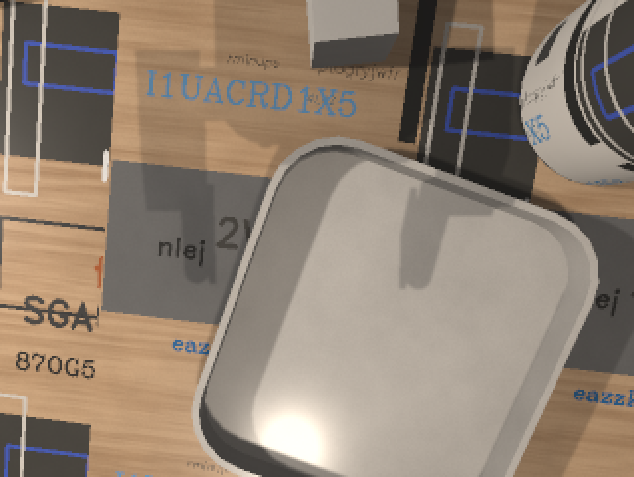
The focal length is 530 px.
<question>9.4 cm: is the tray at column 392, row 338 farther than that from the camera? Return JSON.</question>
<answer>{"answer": true}</answer>
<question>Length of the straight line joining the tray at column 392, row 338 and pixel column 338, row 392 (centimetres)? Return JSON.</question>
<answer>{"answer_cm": 3.2}</answer>
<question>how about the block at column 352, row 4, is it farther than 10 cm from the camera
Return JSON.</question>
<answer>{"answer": true}</answer>
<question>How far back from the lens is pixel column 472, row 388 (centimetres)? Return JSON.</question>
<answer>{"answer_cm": 22.3}</answer>
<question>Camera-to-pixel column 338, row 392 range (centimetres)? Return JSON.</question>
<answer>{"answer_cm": 22.0}</answer>
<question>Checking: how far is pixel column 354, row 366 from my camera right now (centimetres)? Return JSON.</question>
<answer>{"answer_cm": 22.0}</answer>
